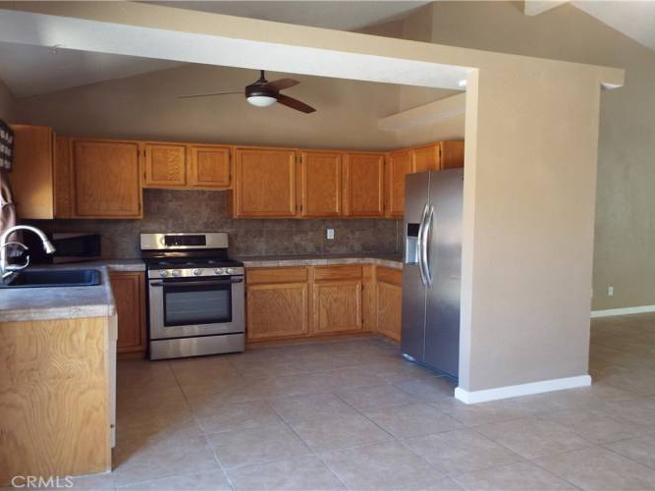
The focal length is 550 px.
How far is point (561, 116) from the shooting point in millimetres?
3997

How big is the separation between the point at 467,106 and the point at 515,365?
6.21 ft

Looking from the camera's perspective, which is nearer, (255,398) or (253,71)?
(255,398)

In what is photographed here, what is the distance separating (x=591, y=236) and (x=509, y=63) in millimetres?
1455

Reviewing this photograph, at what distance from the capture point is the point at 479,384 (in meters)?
3.86

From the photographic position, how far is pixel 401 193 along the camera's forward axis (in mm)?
5847

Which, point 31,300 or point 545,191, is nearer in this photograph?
point 31,300

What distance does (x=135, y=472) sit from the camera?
9.11 ft

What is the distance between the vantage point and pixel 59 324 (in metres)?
2.66

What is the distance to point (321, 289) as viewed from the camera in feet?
18.1

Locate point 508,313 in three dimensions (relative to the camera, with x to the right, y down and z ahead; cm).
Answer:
(130, 49, 393)

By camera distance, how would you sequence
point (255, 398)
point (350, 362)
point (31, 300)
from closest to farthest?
point (31, 300) < point (255, 398) < point (350, 362)

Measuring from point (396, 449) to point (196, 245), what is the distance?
3228 mm

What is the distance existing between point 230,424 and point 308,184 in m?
2.93

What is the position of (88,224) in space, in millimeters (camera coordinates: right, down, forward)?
(-2284, -202, 5261)

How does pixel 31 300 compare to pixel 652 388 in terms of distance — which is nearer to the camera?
pixel 31 300

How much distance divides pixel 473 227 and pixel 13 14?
293cm

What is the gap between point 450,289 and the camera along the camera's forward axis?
166 inches

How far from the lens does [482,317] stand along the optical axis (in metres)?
3.84

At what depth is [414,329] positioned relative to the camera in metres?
4.71

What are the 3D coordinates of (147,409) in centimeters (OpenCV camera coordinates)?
(-120, 109, 368)

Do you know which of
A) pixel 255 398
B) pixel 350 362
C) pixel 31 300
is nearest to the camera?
pixel 31 300

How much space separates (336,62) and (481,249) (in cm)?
160
